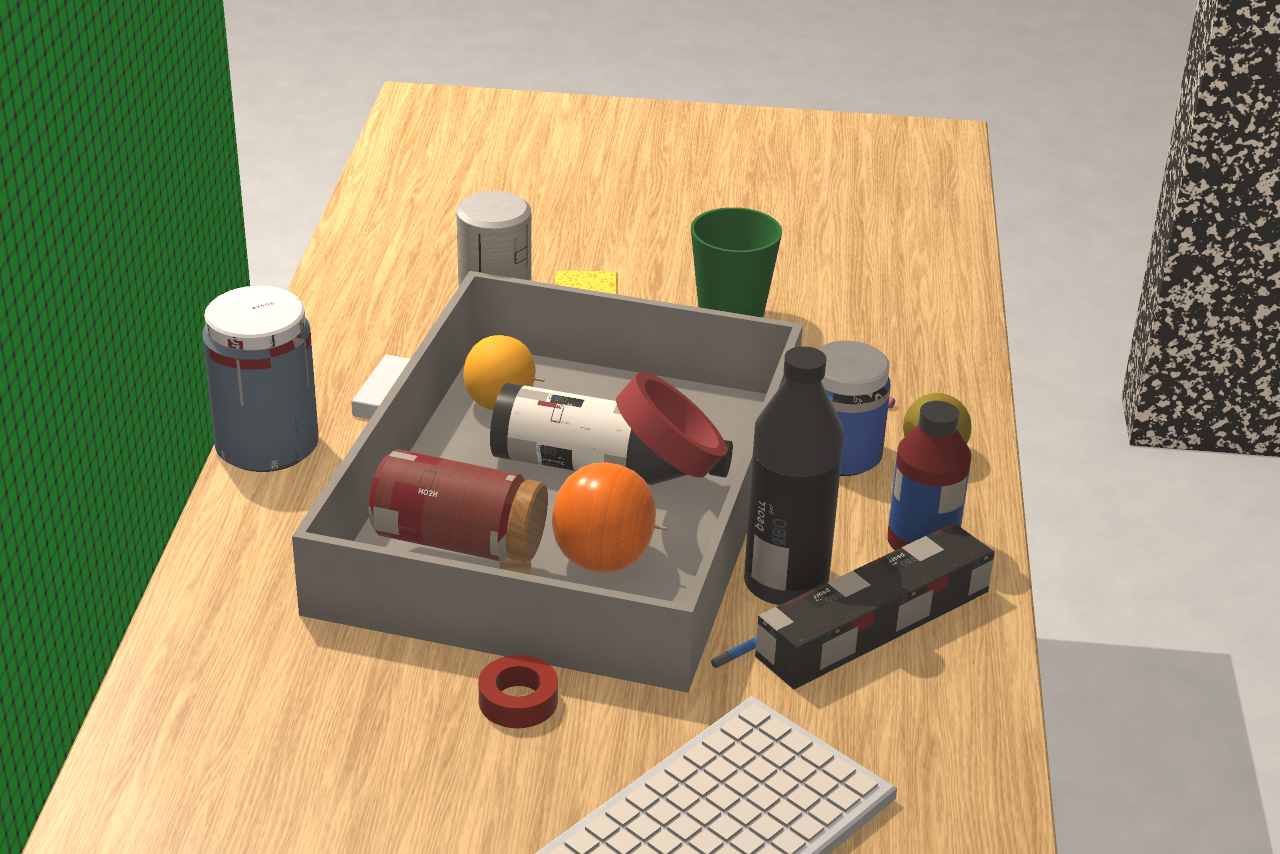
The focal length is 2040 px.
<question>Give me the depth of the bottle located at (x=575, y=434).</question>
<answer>The distance from the camera to the bottle located at (x=575, y=434) is 1.64 m.</answer>
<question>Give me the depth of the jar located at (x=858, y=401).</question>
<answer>The distance from the camera to the jar located at (x=858, y=401) is 1.64 m.</answer>
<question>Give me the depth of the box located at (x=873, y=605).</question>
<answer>The distance from the camera to the box located at (x=873, y=605) is 1.49 m.</answer>
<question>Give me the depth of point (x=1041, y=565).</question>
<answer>The distance from the camera to point (x=1041, y=565) is 2.79 m.</answer>
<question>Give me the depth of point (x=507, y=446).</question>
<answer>The distance from the camera to point (x=507, y=446) is 1.66 m.</answer>
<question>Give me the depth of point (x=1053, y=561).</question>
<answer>The distance from the camera to point (x=1053, y=561) is 2.80 m.</answer>
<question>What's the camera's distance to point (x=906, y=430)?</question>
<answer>Looking through the camera, point (x=906, y=430) is about 1.69 m away.</answer>
